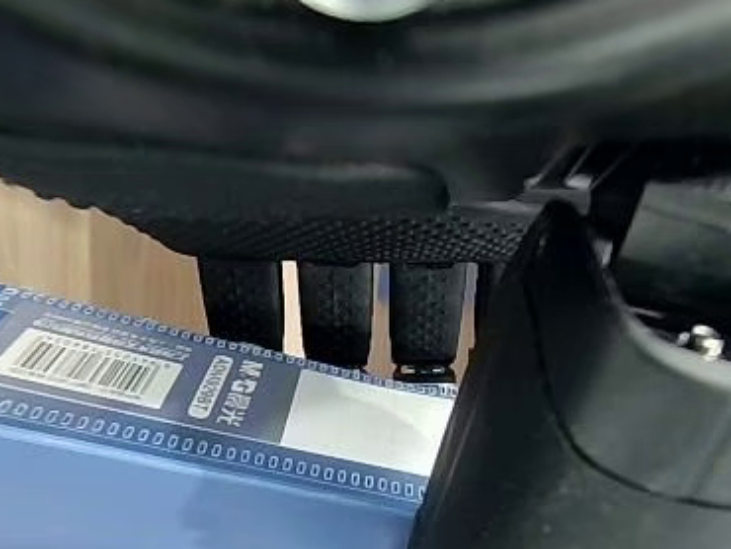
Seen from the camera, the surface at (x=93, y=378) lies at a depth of 4.1 inches.
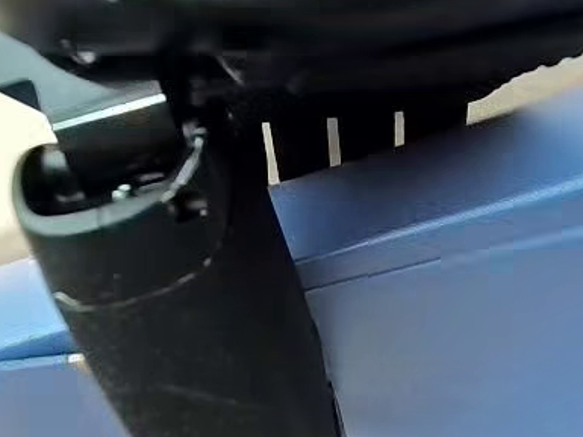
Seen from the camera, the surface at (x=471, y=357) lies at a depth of 3.2 inches.
